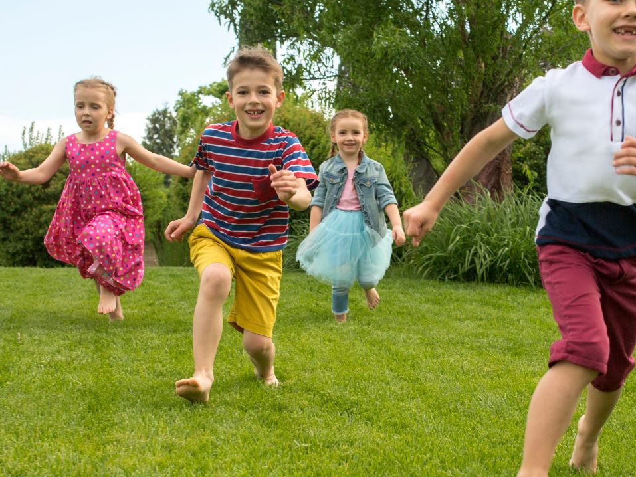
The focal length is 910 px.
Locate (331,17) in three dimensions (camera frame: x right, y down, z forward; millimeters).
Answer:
(232, -3550, 14732)

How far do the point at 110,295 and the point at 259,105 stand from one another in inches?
116

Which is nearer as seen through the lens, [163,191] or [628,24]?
[628,24]

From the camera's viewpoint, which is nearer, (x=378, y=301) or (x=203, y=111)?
(x=378, y=301)

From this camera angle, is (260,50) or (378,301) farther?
(378,301)

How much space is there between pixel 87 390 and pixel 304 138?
1141 centimetres

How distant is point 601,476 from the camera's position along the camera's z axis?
10.7 feet

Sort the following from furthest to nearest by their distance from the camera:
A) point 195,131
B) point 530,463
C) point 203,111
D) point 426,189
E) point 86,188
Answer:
point 203,111 → point 195,131 → point 426,189 → point 86,188 → point 530,463

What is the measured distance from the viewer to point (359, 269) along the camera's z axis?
762 centimetres

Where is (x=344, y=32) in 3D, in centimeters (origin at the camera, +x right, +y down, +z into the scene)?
(42, -313, 1386)

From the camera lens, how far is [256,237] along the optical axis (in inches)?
189

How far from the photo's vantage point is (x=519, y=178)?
17.3 meters

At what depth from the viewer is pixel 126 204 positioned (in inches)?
284

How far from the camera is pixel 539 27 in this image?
547 inches

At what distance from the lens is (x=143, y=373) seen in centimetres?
519

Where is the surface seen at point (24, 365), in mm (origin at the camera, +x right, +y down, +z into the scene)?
(-1654, 722, 5366)

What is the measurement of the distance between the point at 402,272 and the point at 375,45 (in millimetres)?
3392

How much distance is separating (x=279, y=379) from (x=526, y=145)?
13184 mm

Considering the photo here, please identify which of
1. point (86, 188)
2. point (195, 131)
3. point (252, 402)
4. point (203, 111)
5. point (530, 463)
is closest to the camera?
point (530, 463)

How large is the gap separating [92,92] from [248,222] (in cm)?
266

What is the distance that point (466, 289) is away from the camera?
1030 centimetres

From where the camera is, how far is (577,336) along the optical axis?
2.68 meters

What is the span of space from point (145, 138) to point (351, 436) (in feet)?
210
